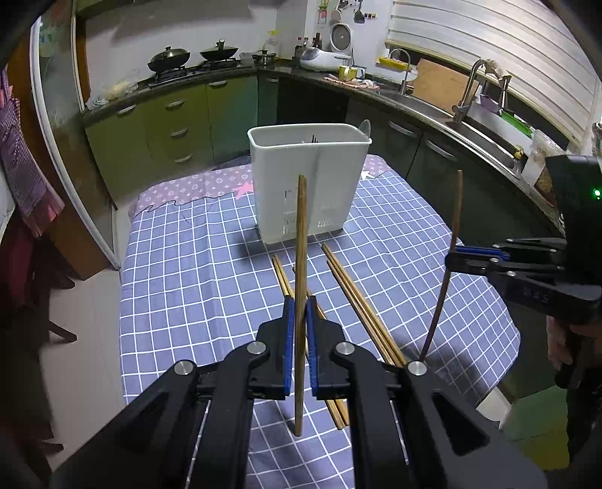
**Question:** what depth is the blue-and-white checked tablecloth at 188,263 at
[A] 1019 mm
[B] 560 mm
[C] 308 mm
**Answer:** C

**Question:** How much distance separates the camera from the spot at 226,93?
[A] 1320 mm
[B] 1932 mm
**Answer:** A

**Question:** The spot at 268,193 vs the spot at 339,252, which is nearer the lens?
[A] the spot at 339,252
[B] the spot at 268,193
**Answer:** B

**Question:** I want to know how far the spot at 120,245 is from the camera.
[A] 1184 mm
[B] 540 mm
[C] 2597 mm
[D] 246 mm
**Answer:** A

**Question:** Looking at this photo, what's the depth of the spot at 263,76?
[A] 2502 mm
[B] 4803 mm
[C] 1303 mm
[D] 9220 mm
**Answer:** C

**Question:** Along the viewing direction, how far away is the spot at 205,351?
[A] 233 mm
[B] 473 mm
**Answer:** A

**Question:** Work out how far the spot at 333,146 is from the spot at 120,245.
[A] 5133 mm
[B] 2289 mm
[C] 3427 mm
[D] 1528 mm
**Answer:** D

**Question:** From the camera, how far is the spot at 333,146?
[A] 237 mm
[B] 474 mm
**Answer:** A

